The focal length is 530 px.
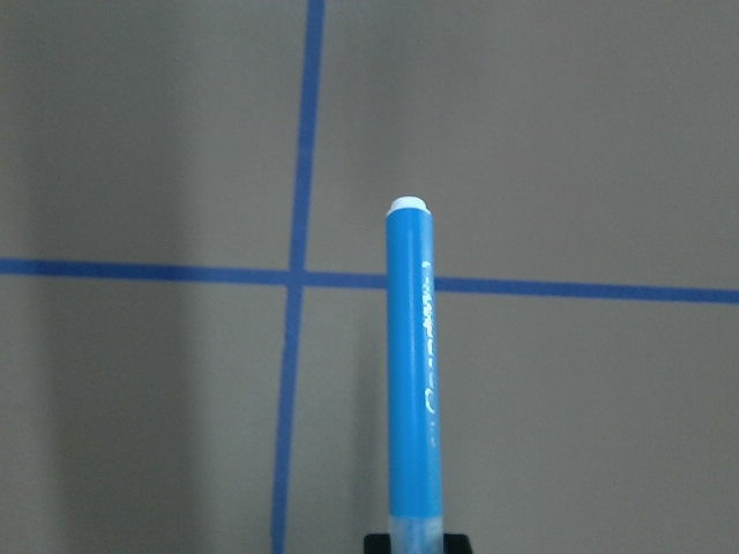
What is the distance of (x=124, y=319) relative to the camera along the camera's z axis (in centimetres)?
33.0

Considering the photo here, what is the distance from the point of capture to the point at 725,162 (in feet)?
1.165

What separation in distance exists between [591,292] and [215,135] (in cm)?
26.5

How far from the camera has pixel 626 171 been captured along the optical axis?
349 mm

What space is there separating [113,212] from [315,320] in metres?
0.138

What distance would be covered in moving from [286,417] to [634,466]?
254 millimetres

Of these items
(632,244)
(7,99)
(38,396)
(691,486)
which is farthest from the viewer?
(691,486)

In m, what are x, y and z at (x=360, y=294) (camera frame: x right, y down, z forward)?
(-0.006, 0.013, 0.344)

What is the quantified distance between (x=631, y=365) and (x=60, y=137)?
0.395 m

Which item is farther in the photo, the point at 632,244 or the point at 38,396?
the point at 632,244

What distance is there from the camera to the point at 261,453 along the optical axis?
0.355 metres

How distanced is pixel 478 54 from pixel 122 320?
27.4 cm

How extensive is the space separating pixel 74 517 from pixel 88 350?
0.380 ft

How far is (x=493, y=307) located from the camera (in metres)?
0.355

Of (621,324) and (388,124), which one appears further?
(621,324)

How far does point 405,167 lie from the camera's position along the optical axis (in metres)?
0.333

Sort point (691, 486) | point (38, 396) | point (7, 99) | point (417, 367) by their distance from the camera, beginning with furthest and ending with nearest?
point (691, 486) > point (38, 396) > point (7, 99) > point (417, 367)

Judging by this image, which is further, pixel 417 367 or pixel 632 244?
pixel 632 244

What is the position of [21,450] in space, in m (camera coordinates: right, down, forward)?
(-0.221, 0.112, 0.337)

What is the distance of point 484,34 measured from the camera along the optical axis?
12.79 inches

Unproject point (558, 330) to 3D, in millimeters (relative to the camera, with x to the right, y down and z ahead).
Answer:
(128, 38, 363)

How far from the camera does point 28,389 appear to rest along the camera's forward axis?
0.331m

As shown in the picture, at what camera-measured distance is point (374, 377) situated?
354mm
